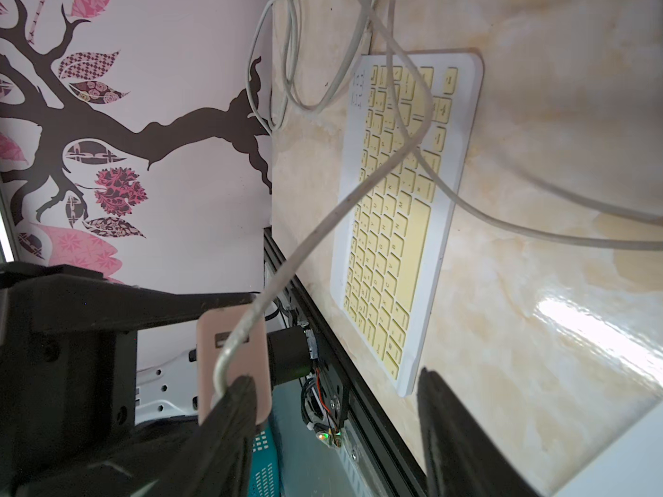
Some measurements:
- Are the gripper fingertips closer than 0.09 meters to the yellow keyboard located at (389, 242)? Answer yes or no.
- no
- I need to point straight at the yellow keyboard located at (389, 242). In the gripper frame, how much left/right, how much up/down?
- right: 0.046 meters, down: 0.054 meters
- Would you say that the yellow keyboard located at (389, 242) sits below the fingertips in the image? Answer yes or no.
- no
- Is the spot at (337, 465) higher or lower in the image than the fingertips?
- lower
